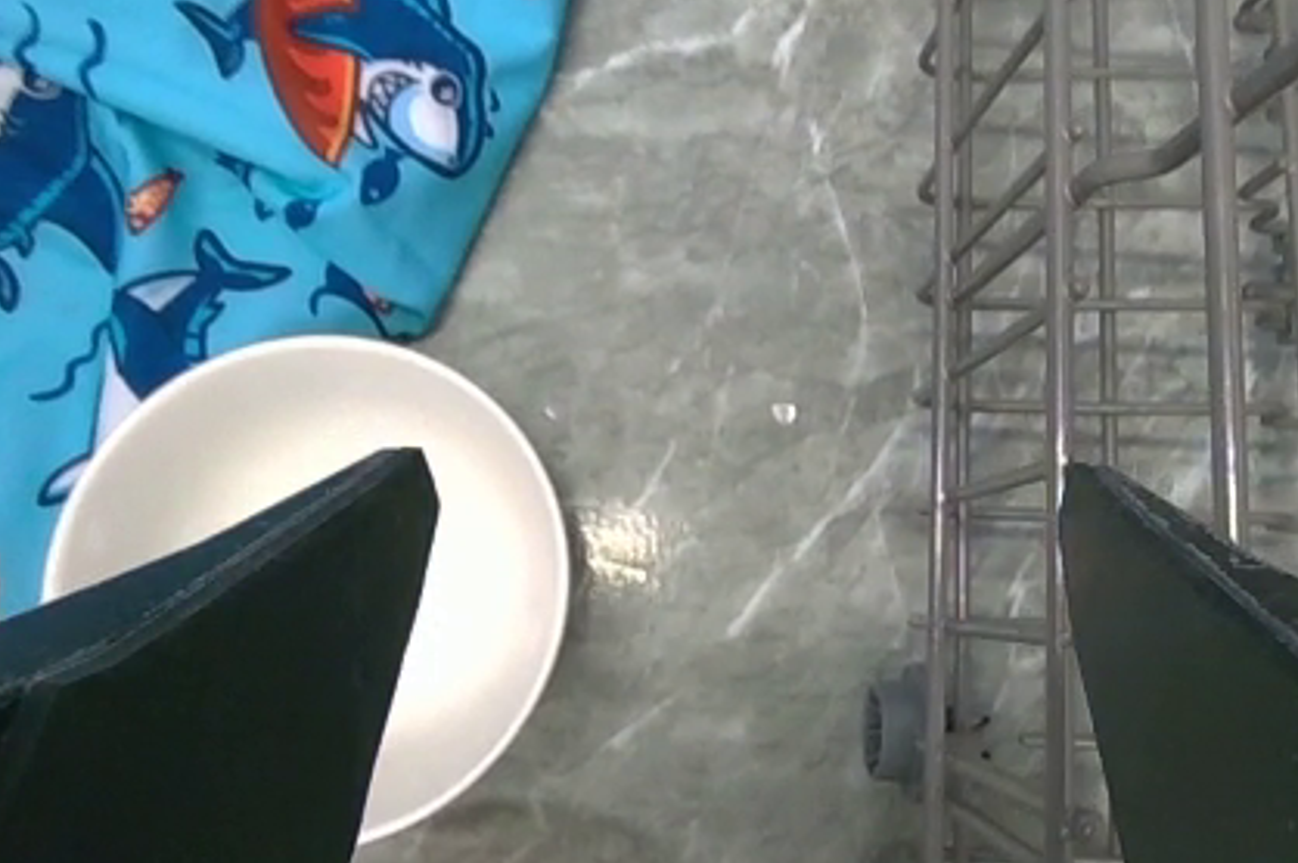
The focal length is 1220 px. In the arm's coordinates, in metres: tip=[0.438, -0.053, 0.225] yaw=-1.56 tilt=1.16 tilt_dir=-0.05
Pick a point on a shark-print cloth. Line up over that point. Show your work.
Shark-print cloth: pixel (184, 10)
Spot straight below the gripper: (672, 600)
Gap right in the picture ≈ -0.136 m
Gap up in the picture ≈ 0.144 m
Picture right, in the arm's axes = (cos(yaw), sin(yaw)) = (cos(-1.56), sin(-1.56)) = (0.011, -1.000)
Picture up, in the arm's axes = (-sin(yaw), cos(yaw)) = (1.000, 0.011)
Move = gap right × picture right + gap up × picture up = -0.136 × (0.011, -1.000) + 0.144 × (1.000, 0.011) = (0.143, 0.138) m
Target = tip + move = (0.438, -0.053) + (0.143, 0.138) = (0.581, 0.085) m
Distance to move = √(0.143² + 0.138²) = 0.199 m
Already lined up (within 0.02 m)? 0.199 ≥ 0.02, so no
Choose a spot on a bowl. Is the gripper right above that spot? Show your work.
Bowl: pixel (268, 420)
Spot straight below the gripper: (672, 600)
Gap right in the picture ≈ -0.105 m
Gap up in the picture ≈ 0.038 m
Picture right, in the arm's axes = (cos(yaw), sin(yaw)) = (cos(-1.56), sin(-1.56)) = (0.011, -1.000)
Picture up, in the arm's axes = (-sin(yaw), cos(yaw)) = (1.000, 0.011)
Move = gap right × picture right + gap up × picture up = -0.105 × (0.011, -1.000) + 0.038 × (1.000, 0.011) = (0.037, 0.105) m
Target = tip + move = (0.438, -0.053) + (0.037, 0.105) = (0.475, 0.052) m
Distance to move = √(0.037² + 0.105²) = 0.111 m
Lined up (within 0.02 m)? 0.111 ≥ 0.02, so no
